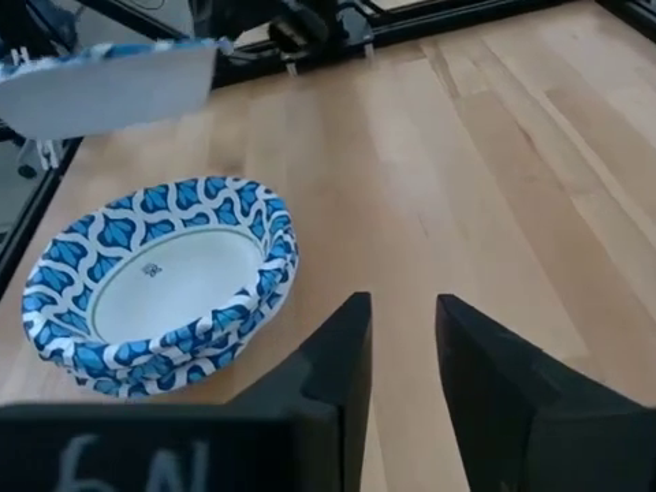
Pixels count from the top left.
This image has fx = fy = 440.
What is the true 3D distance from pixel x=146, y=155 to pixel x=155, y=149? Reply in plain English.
The distance is about 0.012 m.
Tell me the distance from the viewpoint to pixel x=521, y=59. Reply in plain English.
The depth is 0.503 m.
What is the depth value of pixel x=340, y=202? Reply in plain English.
The depth is 0.417 m.
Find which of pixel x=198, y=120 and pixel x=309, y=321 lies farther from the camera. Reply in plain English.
Pixel x=198, y=120 is deeper.
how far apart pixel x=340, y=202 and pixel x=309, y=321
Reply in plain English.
0.129 m or so.
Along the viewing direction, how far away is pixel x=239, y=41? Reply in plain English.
I'd say 0.674 m.
